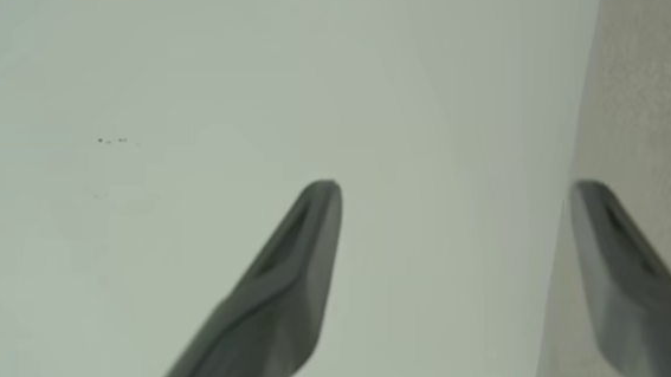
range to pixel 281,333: 8.6 cm
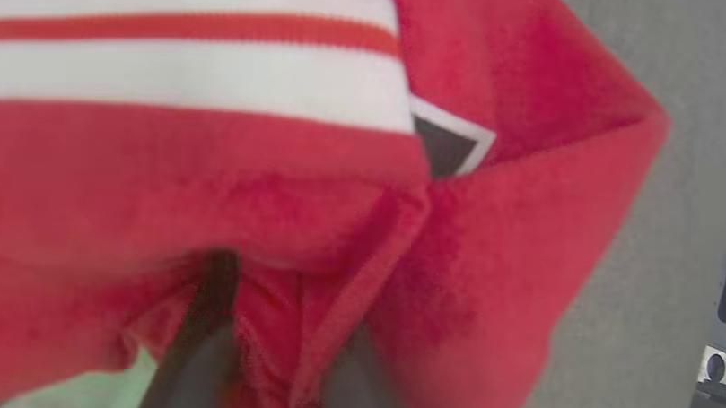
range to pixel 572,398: 15.6 cm
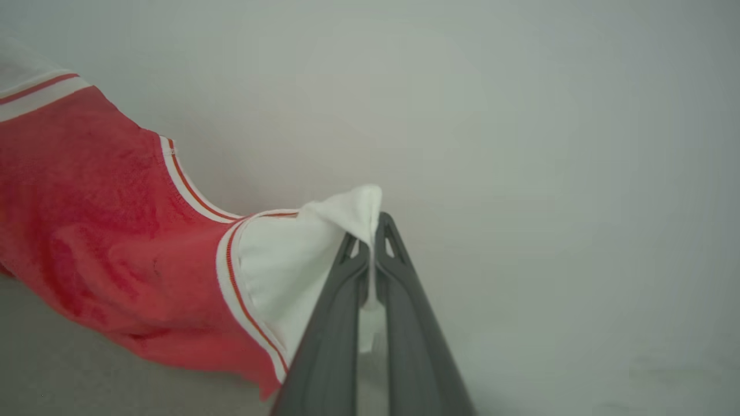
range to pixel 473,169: 26.8 cm
